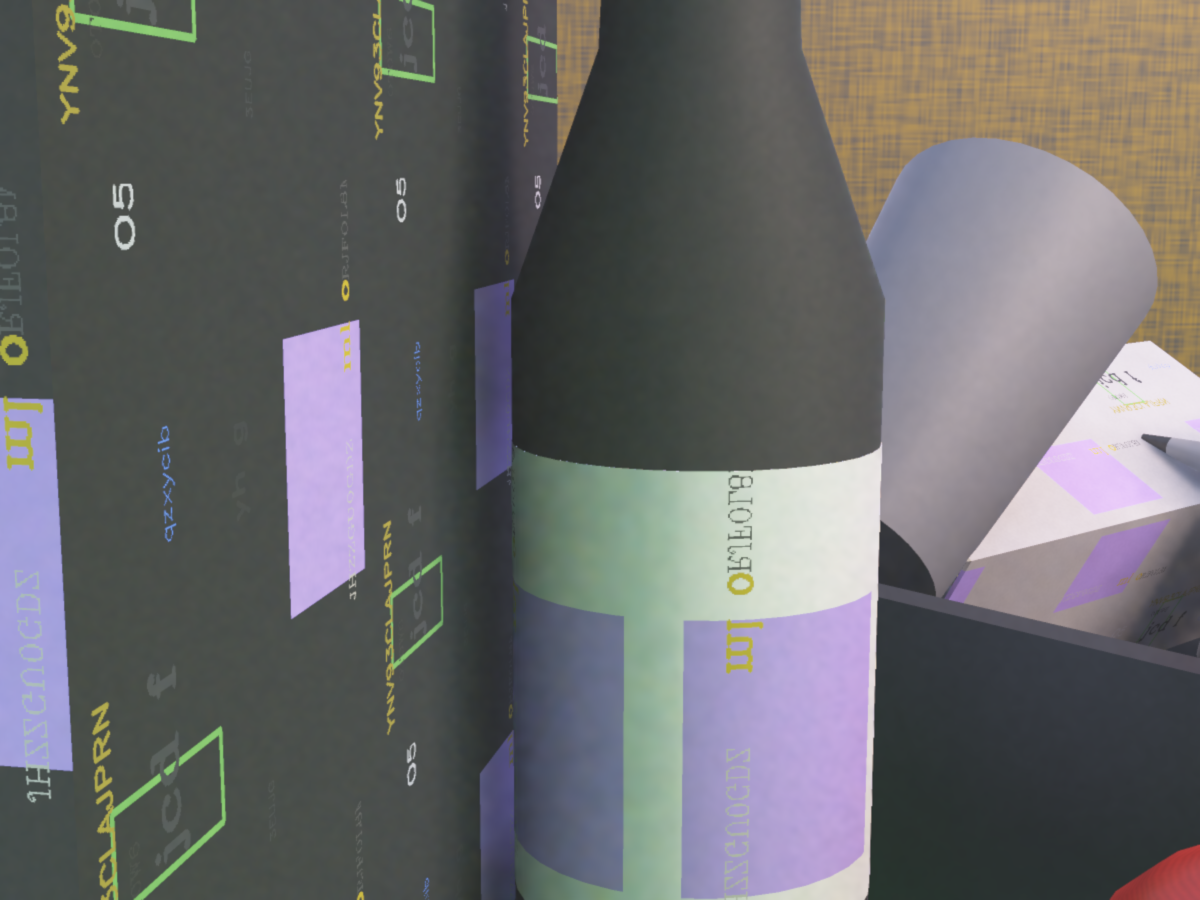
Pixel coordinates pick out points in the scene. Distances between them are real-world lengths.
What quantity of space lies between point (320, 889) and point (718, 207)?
11.0cm

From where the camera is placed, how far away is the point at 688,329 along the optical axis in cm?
24.3

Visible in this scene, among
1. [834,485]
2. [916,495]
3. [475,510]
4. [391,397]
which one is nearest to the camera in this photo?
[391,397]

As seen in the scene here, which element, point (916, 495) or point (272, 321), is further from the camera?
point (916, 495)

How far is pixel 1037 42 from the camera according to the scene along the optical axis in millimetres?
816

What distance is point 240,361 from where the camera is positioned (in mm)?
181

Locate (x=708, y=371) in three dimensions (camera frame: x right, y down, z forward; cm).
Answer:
(1.6, -1.1, 24.3)

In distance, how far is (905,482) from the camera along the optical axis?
39.5 cm

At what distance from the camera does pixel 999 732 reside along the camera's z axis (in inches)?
12.40

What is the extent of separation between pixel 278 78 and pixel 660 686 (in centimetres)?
10.9

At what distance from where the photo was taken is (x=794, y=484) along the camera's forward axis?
24.9cm

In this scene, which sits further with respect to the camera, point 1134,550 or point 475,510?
point 1134,550

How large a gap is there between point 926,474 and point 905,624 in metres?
0.075

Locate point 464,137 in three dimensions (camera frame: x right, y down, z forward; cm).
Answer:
(-2.1, -4.9, 26.3)

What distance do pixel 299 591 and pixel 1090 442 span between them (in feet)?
1.129

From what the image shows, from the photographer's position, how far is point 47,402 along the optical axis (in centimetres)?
14.3

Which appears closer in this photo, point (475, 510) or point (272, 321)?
point (272, 321)

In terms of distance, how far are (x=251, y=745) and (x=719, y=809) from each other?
0.297 ft

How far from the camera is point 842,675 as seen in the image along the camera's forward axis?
0.261m

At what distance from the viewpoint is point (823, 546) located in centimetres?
25.4

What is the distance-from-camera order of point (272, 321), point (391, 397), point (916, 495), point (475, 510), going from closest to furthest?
point (272, 321), point (391, 397), point (475, 510), point (916, 495)

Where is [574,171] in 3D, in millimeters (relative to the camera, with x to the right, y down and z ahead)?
(-4, -42, 257)

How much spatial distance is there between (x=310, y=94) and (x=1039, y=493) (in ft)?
0.998
